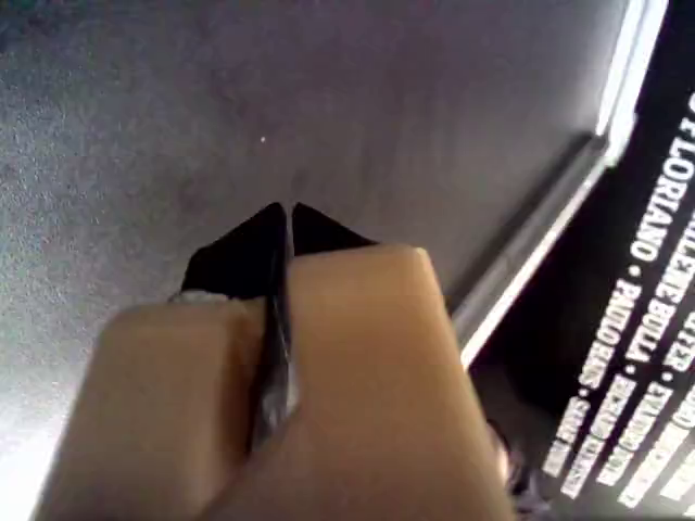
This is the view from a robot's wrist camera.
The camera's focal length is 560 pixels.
Q1. the depth at the point at 26,199?
A1. 18.5 cm

Q2. From where this photo was taken, how far away is the point at 141,109?
A2. 19.9 cm

Q3. closer to camera: the point at 48,151 or the point at 648,175?
A3. the point at 48,151

Q4. What's the camera's distance to the point at 2,253?
A4. 18.8 cm

Q5. Where along the depth axis is the point at 649,191, counting from the camera?
A5. 61.8 cm

Q6. What's the range from the camera to the point at 127,48?
A6. 18.9 cm

Q7. Distance of the point at 2,253 relative to the point at 26,199?
A7. 2.1 cm

